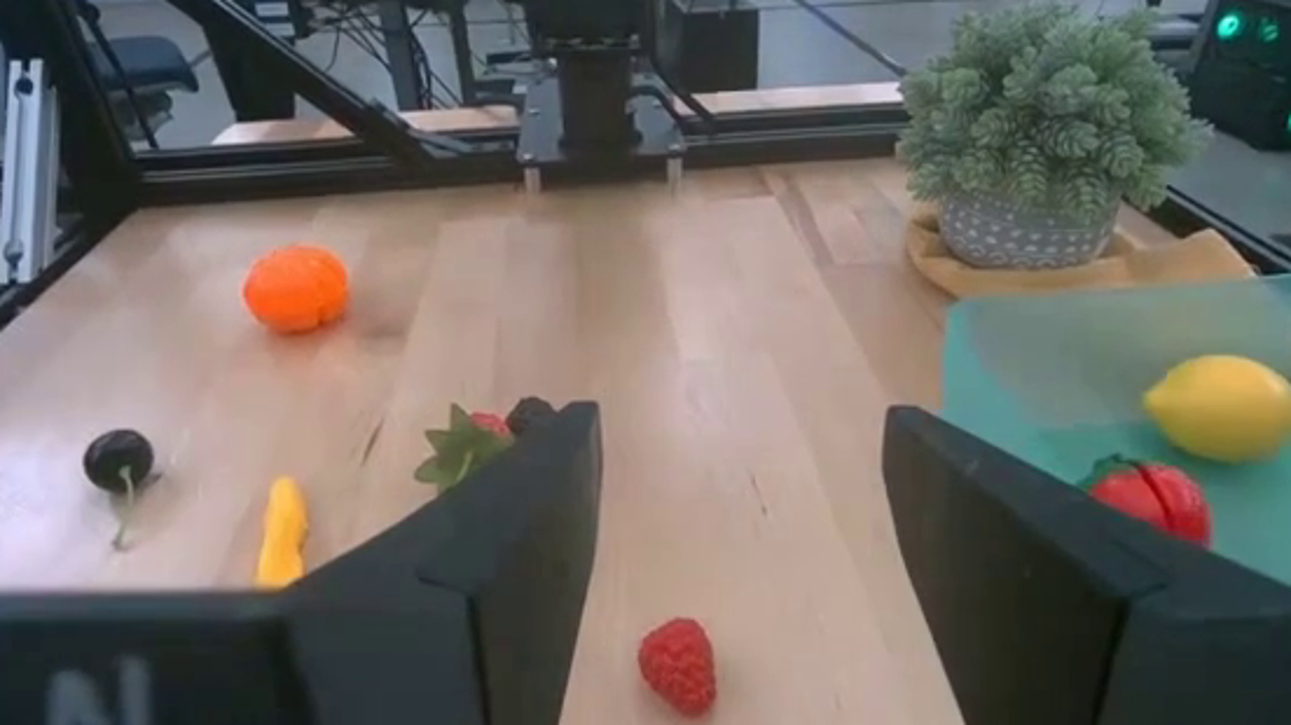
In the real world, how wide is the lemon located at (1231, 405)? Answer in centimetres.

approximately 5 centimetres

